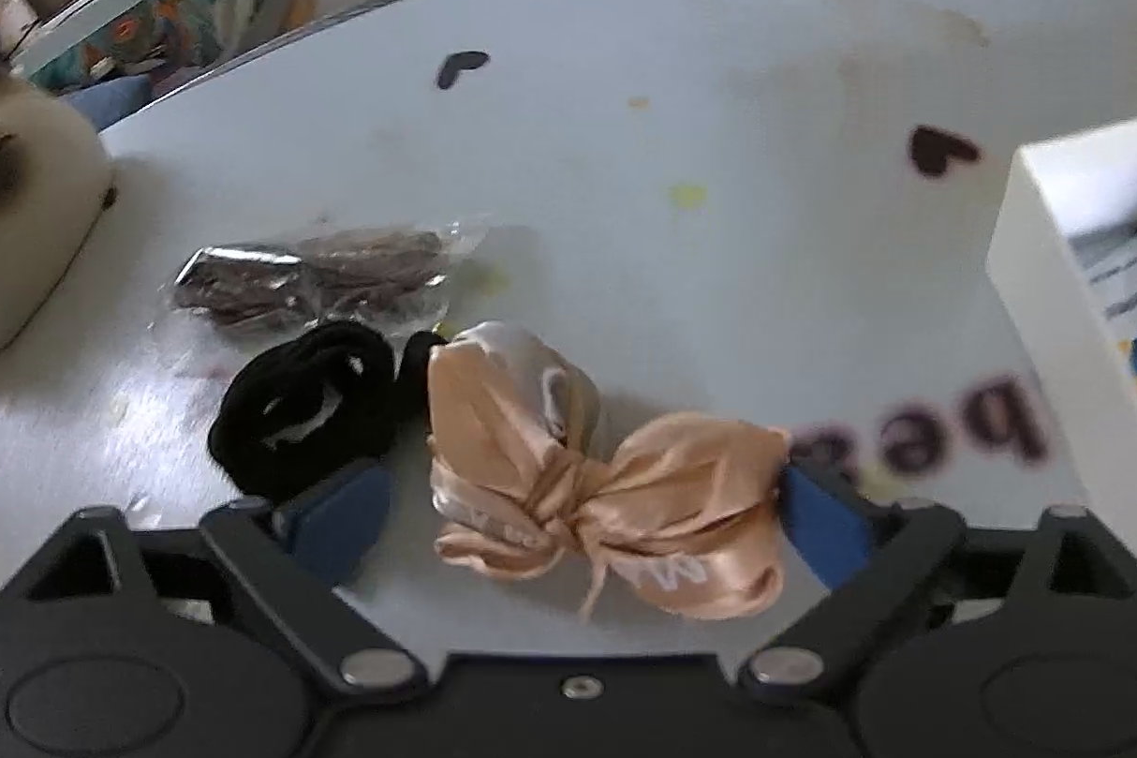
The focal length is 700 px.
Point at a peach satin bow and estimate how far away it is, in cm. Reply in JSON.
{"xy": [679, 513], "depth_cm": 12.4}
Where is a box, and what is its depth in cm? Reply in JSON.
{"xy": [1100, 180], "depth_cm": 16.2}
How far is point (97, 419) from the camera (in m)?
0.254
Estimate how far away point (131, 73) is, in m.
0.835
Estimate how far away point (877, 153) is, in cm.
23.5
